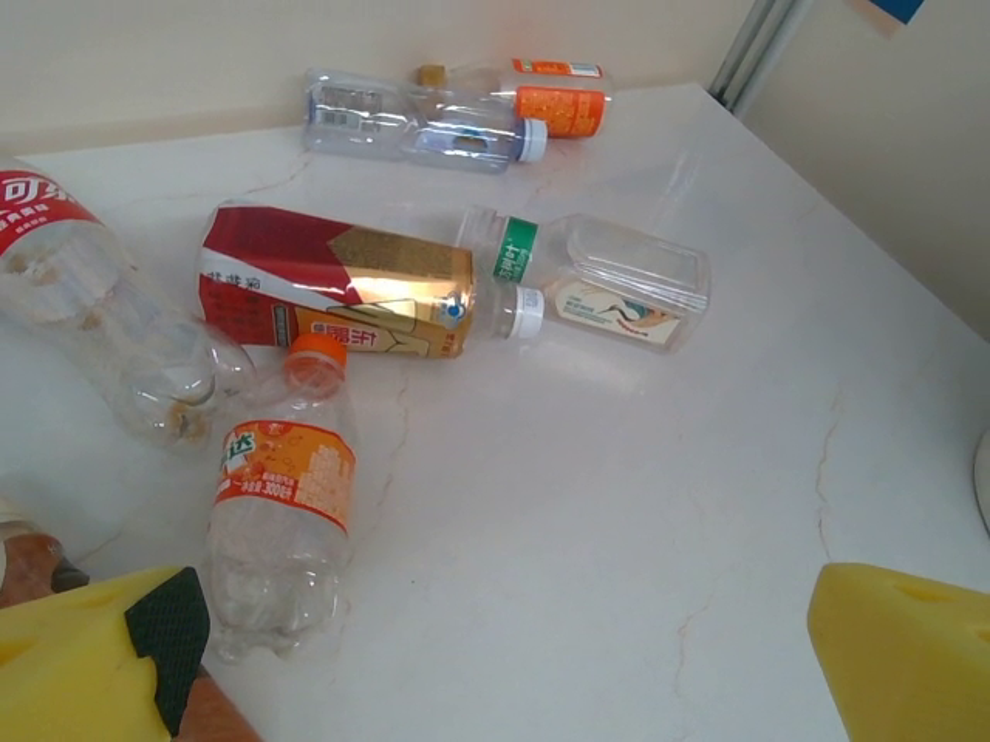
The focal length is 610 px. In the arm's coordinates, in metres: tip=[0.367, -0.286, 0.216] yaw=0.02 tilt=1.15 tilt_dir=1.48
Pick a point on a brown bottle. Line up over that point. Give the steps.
Brown bottle: at (36, 571)
Going straight down, the gripper lands: below the image
Gap right in the image ≈ -0.138 m
Gap up in the image ≈ 0.051 m
Image right, in the arm's axes = (cos(yaw), sin(yaw)) = (cos(0.02), sin(0.02)) = (1.000, 0.020)
Image up, in the arm's axes = (-sin(yaw), cos(yaw)) = (-0.020, 1.000)
Move = gap right * image right + gap up * image up = -0.138 * (1.000, 0.020) + 0.051 * (-0.020, 1.000) = (-0.139, 0.048) m
Goal = tip + move = (0.367, -0.286) + (-0.139, 0.048) = (0.228, -0.238) m
Distance to move = sqrt((-0.139)^2 + 0.048^2) = 0.147 m
Lined up already (within 0.02 m)? 0.147 >= 0.02, so no
